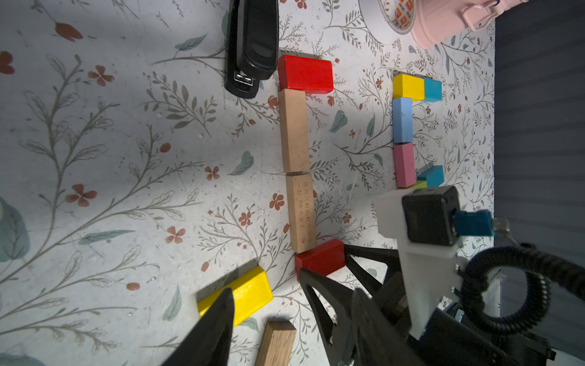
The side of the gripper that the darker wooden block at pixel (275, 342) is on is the left.
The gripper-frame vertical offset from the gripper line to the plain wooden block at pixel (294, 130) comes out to 4.0 cm up.
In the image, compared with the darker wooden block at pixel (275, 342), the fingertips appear higher.
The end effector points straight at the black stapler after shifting 2.8 cm left and 10.2 cm up.
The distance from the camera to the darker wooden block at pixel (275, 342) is 19.9 cm.
